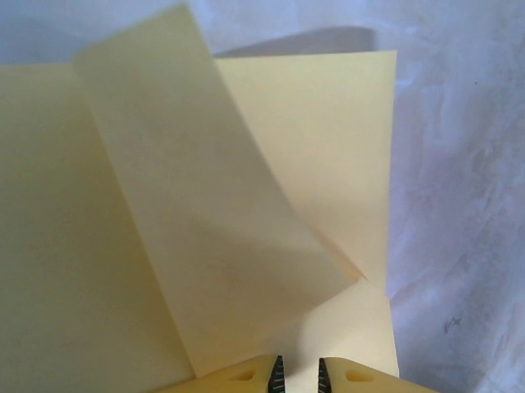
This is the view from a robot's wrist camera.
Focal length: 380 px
The longest side of the yellow paper at pixel (241, 266) is approximately 6.5 cm.
Side to side, the width of the yellow paper at pixel (241, 266) is about 2.7 cm.
